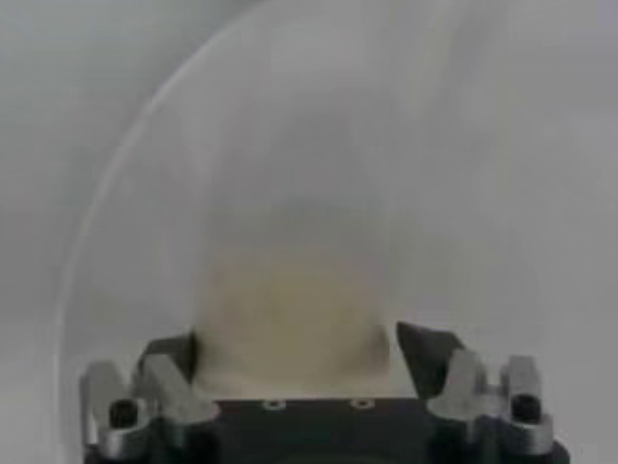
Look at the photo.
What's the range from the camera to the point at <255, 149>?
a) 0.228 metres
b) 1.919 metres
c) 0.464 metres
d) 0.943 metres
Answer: a
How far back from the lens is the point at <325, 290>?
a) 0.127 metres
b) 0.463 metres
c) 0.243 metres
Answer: c
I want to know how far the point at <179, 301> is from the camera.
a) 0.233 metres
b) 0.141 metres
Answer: a
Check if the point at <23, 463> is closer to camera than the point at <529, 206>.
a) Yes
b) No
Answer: a
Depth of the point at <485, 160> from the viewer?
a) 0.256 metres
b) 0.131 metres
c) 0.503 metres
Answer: a
